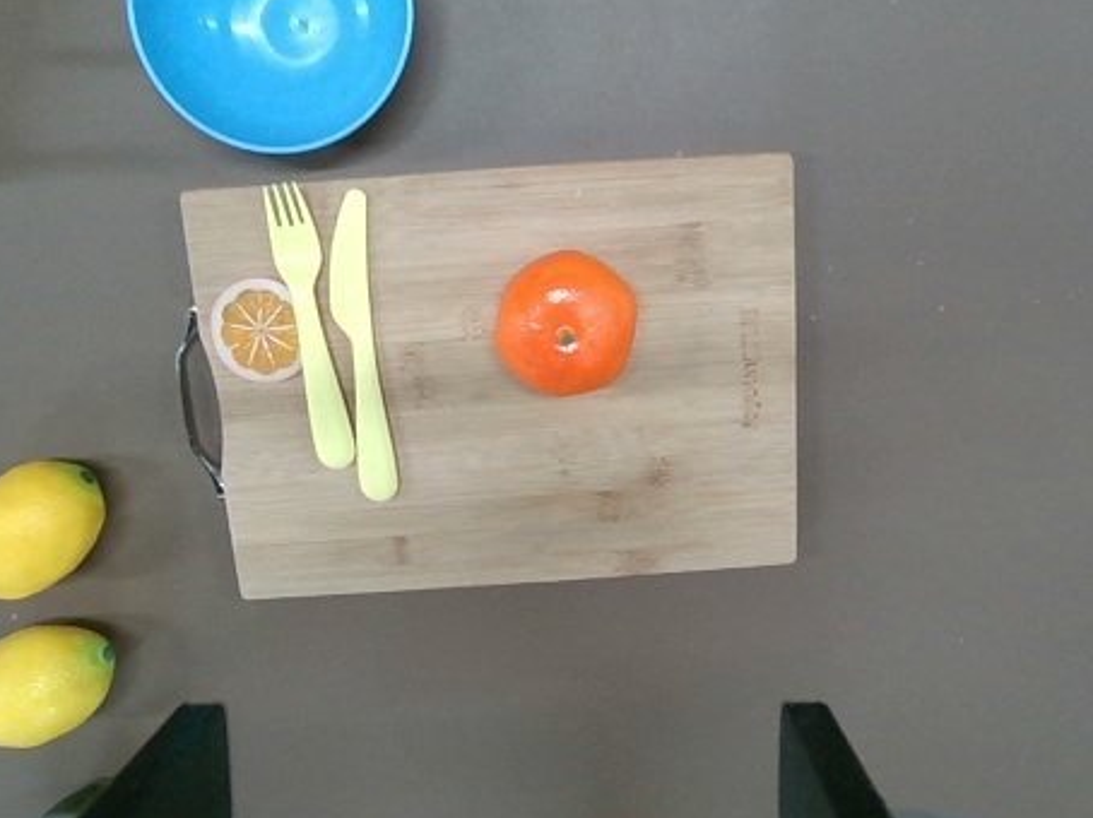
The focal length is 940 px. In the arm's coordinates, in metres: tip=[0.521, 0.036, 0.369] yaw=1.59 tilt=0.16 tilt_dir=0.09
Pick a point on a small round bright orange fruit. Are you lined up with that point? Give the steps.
Small round bright orange fruit: pixel (566, 323)
Spot straight below the gripper: (537, 341)
Offset right in the picture: about 0.015 m
Offset up in the picture: about 0.010 m
Picture right, in the arm's axes = (cos(yaw), sin(yaw)) = (cos(1.59), sin(1.59)) = (-0.019, 1.000)
Picture up, in the arm's axes = (-sin(yaw), cos(yaw)) = (-1.000, -0.019)
Move = offset right * picture right + offset up * picture up = 0.015 * (-0.019, 1.000) + 0.010 * (-1.000, -0.019) = (-0.010, 0.015) m
Target = tip + move = (0.521, 0.036) + (-0.010, 0.015) = (0.511, 0.051) m
Length of the move = sqrt((-0.010)^2 + 0.015^2) = 0.018 m
Lined up (within 0.02 m)? 0.018 < 0.02, so yes
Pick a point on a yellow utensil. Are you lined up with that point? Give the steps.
Yellow utensil: pixel (294, 234)
Spot straight below the gripper: (537, 341)
Offset right in the picture: about -0.129 m
Offset up in the picture: about 0.051 m
Picture right, in the arm's axes = (cos(yaw), sin(yaw)) = (cos(1.59), sin(1.59)) = (-0.019, 1.000)
Picture up, in the arm's axes = (-sin(yaw), cos(yaw)) = (-1.000, -0.019)
Move = offset right * picture right + offset up * picture up = -0.129 * (-0.019, 1.000) + 0.051 * (-1.000, -0.019) = (-0.049, -0.130) m
Target = tip + move = (0.521, 0.036) + (-0.049, -0.130) = (0.472, -0.094) m
Length of the move = sqrt((-0.049)^2 + (-0.130)^2) = 0.139 m
Lined up (within 0.02 m)? 0.139 >= 0.02, so no
